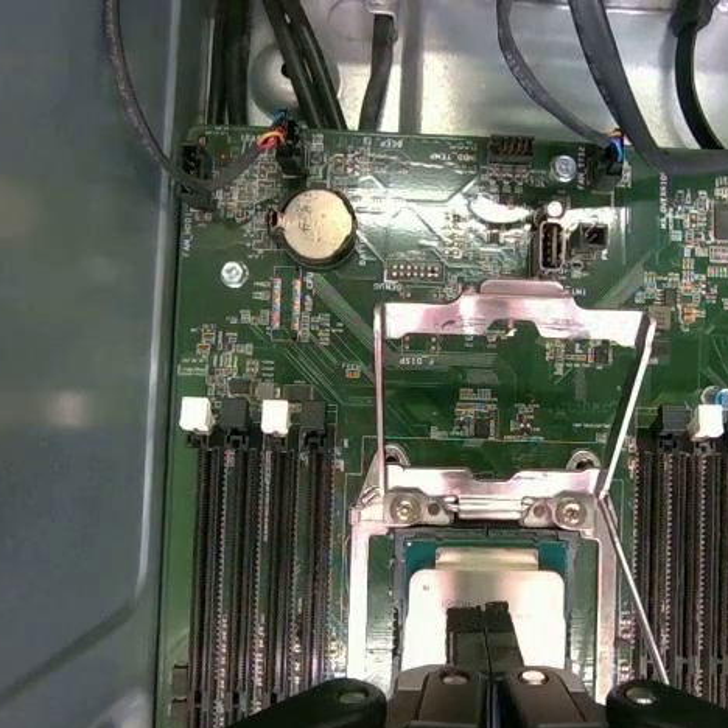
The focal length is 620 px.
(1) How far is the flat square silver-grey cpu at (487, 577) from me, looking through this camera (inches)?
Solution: 6.6 in
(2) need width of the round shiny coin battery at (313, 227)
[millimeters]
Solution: 23 mm
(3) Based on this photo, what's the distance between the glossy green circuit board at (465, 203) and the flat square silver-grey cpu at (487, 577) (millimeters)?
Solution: 106 mm
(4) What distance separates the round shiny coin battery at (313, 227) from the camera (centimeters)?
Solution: 17.3 cm
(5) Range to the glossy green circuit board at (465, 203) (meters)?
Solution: 0.181 m
